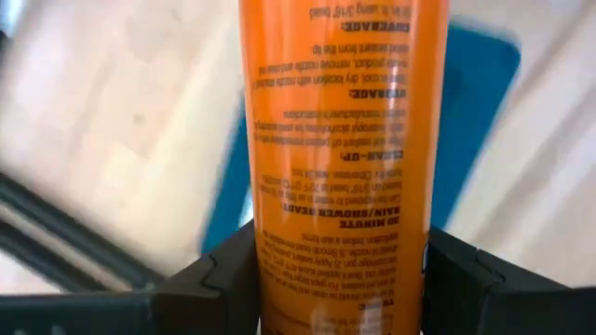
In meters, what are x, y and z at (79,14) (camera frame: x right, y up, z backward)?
(-0.231, 0.164, -0.312)

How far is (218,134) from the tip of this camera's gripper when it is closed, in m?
0.24

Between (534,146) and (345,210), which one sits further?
(534,146)

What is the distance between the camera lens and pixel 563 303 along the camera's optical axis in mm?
43

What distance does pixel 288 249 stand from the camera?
70mm

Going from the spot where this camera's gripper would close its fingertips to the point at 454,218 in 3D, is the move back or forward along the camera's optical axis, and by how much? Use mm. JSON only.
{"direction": "forward", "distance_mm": 188}

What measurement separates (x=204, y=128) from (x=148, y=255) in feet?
0.55

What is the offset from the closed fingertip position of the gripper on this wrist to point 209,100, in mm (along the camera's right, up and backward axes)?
(-105, 92, -201)

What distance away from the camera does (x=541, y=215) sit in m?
0.28

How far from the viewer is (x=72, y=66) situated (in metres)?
0.32

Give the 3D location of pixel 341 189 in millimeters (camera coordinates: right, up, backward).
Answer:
(8, -4, -63)

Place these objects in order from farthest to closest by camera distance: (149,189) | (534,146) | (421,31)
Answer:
(149,189) > (534,146) > (421,31)

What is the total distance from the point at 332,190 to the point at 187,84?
0.29m

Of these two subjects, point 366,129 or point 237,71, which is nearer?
point 366,129

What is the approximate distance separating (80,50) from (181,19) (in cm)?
12.0

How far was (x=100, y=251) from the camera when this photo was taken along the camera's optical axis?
13.54 inches

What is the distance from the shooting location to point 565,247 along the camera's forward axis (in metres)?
0.29

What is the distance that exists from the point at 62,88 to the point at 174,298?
39.3cm

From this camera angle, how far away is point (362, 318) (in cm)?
6.8

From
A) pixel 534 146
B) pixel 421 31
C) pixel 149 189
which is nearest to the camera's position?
pixel 421 31

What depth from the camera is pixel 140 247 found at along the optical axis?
35.2cm

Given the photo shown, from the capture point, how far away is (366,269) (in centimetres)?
6.6

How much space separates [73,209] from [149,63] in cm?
19.9

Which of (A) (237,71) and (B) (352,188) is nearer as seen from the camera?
(B) (352,188)

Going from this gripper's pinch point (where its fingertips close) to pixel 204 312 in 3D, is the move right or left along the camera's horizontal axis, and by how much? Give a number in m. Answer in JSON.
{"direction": "left", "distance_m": 0.026}

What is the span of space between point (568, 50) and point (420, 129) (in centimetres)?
29.9

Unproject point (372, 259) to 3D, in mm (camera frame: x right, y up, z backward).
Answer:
(16, -19, -66)
